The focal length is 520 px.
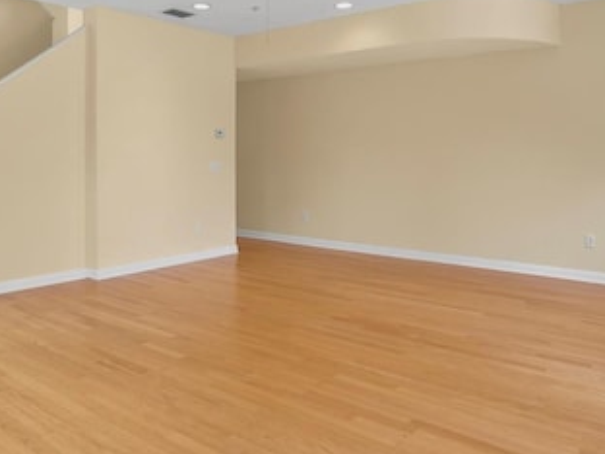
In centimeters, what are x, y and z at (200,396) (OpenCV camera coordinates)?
(-58, 91, 296)

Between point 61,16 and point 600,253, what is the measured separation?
660 cm

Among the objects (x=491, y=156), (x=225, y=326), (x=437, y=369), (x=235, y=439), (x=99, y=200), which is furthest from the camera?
(x=491, y=156)

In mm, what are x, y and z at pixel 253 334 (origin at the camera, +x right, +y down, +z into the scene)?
(-390, 770, 3987)

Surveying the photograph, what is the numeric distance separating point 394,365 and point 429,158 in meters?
3.82

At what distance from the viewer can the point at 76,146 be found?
17.4 feet

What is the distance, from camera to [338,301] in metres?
4.97

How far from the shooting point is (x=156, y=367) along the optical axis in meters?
3.31

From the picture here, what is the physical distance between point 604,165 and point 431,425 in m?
4.18

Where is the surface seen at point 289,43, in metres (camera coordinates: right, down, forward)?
(-0.17, -2.36, 6.43)

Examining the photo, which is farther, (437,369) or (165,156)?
(165,156)

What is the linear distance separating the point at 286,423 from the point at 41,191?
3.71m

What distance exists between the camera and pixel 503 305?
4.98 metres

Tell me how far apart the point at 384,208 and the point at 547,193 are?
1948mm

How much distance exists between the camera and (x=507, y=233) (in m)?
6.38

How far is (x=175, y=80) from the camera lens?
601 centimetres

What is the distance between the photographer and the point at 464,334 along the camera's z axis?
4.18m

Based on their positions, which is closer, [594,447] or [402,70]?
[594,447]

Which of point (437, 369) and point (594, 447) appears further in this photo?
point (437, 369)

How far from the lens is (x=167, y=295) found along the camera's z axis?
492cm

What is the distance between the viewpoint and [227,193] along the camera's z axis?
693 centimetres

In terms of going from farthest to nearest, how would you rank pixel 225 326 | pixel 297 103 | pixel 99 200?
1. pixel 297 103
2. pixel 99 200
3. pixel 225 326

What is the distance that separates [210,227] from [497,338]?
378 centimetres
